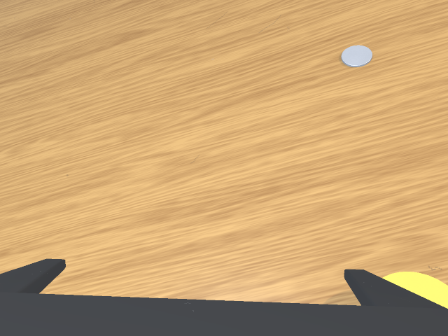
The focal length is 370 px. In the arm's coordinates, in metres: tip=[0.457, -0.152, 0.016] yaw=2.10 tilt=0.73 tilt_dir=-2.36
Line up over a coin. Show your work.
Coin: at (356, 56)
Spot straight below the gripper: (249, 320)
Gap right in the image ≈ 0.087 m
Gap up in the image ≈ 0.197 m
Image right, in the arm's axes = (cos(yaw), sin(yaw)) = (cos(2.10), sin(2.10)) = (-0.505, 0.863)
Image up, in the arm's axes = (-sin(yaw), cos(yaw)) = (-0.863, -0.505)
Move = gap right * image right + gap up * image up = 0.087 * (-0.505, 0.863) + 0.197 * (-0.863, -0.505) = (-0.214, -0.024) m
Target = tip + move = (0.457, -0.152) + (-0.214, -0.024) = (0.243, -0.176) m
Length of the move = sqrt((-0.214)^2 + (-0.024)^2) = 0.215 m
Lined up before the move (within 0.02 m)? 0.215 >= 0.02, so no
